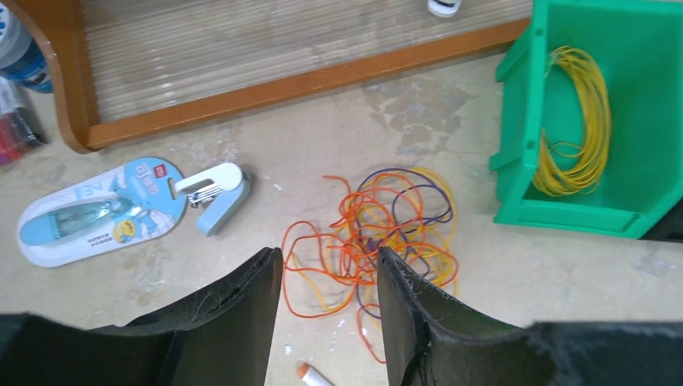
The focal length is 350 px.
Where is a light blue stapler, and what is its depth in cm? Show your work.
Location: (219, 186)
Endpoints: (205, 170), (231, 216)
Size in pixels = sqrt((231 - 205)**2 + (216 - 170)**2) = 53 px
Actual size ~ 4.7 cm
Distance from the camera = focal length * actual size / size in pixels = 350 * 4.7 / 53 = 31.0 cm
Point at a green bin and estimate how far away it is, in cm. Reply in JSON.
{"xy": [627, 31], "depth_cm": 28.3}
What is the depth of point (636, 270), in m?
0.315
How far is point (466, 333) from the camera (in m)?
0.062
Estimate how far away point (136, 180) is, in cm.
33.7
